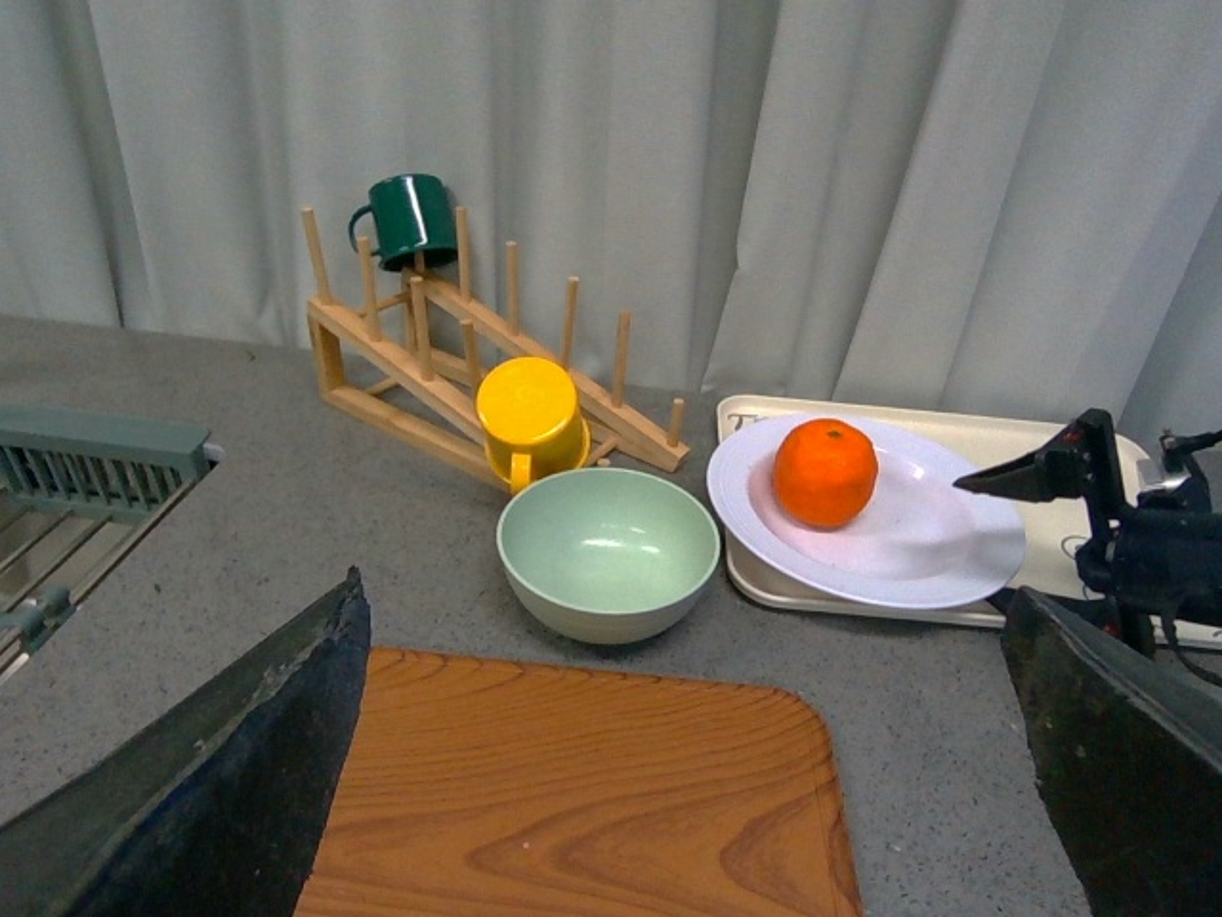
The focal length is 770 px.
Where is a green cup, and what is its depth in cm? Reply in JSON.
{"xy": [411, 214], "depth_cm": 66.6}
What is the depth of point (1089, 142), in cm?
59.8
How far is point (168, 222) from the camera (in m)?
0.729
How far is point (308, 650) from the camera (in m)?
0.082
